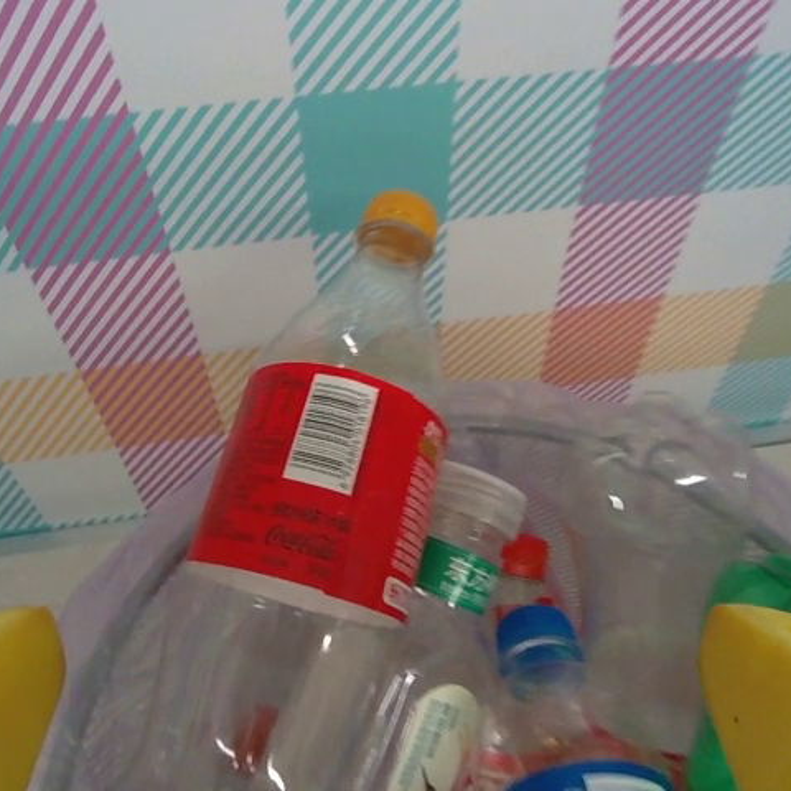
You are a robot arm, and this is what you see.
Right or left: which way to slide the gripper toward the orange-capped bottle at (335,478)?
left
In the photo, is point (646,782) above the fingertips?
no
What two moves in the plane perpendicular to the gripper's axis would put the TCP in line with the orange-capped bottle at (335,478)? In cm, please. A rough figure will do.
left 1 / down 3
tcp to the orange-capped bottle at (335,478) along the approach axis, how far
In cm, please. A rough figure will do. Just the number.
9
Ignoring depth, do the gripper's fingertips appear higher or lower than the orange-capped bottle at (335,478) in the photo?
lower
